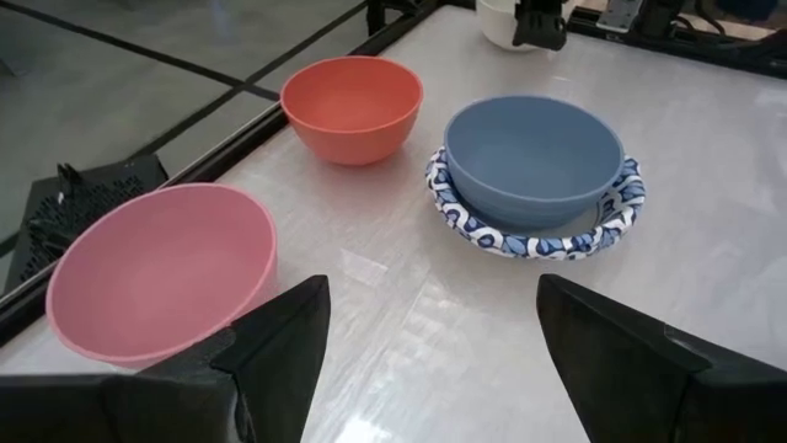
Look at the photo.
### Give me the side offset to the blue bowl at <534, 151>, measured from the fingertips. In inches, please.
5.2 inches right.

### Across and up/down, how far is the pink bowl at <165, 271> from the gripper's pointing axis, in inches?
8.0 inches left and 3.7 inches down.

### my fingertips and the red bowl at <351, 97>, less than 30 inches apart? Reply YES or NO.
YES.

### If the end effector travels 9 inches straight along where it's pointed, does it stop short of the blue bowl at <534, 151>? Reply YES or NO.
YES.

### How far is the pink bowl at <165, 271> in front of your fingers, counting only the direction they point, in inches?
Approximately 7.8 inches.

